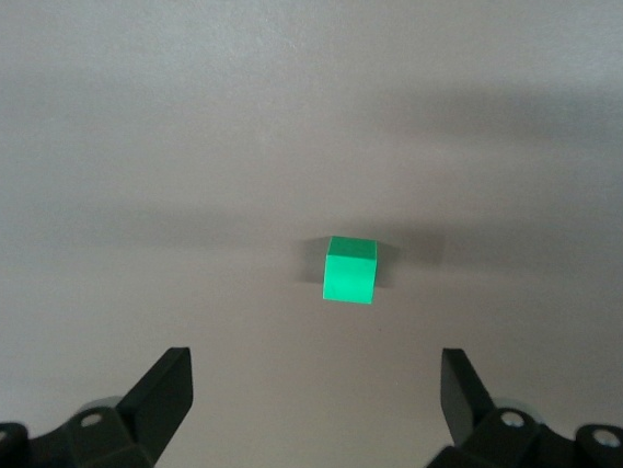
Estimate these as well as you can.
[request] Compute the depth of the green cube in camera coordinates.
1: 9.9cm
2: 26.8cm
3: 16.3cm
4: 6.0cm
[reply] 2
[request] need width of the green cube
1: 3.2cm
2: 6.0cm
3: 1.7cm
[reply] 1
